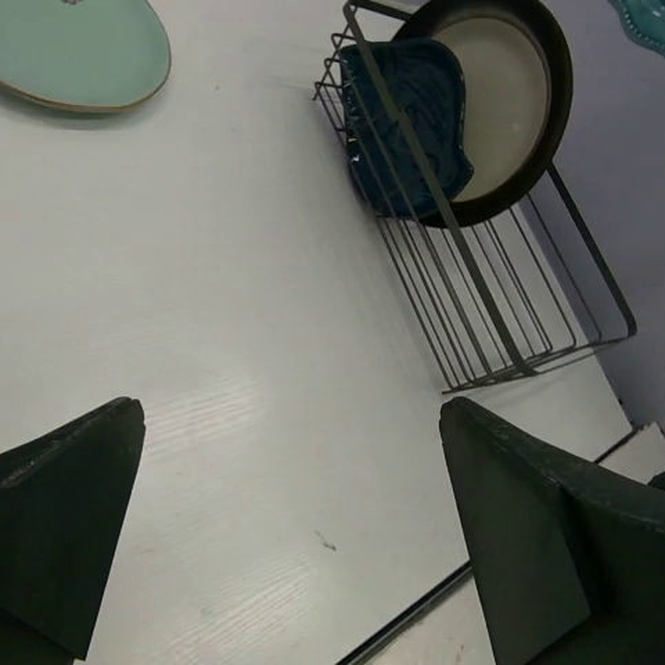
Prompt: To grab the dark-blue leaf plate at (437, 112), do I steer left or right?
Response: Right

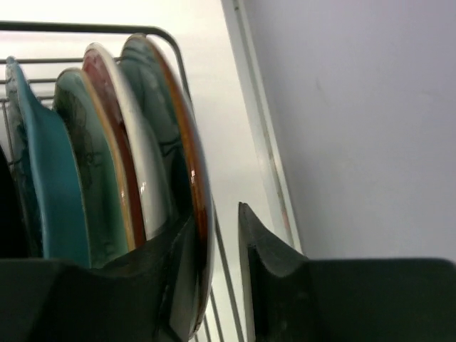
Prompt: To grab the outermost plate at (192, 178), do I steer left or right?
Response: Left

